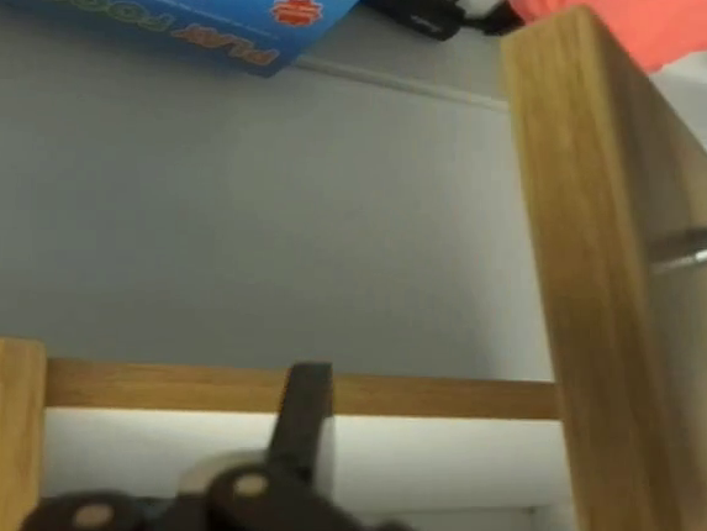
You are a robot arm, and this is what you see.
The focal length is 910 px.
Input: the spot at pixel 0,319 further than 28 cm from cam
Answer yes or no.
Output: yes
